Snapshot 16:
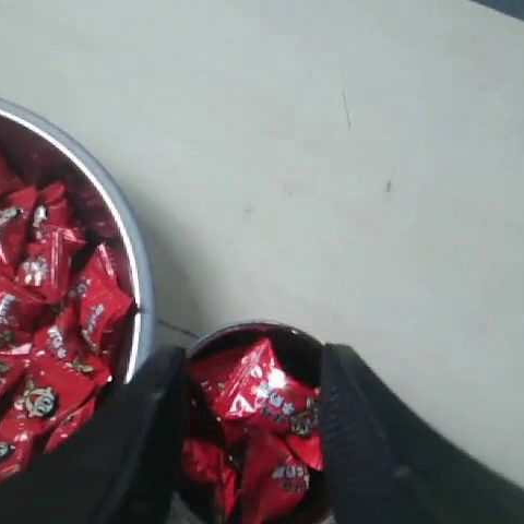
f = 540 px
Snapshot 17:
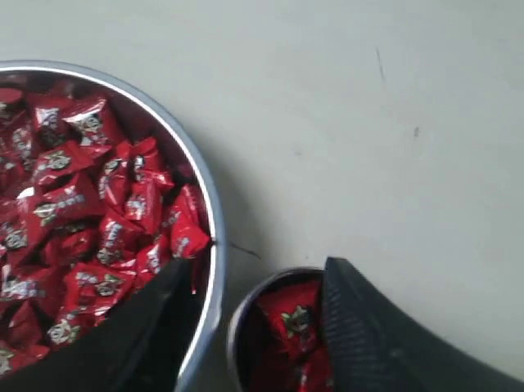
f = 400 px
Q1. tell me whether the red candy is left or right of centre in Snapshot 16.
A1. left

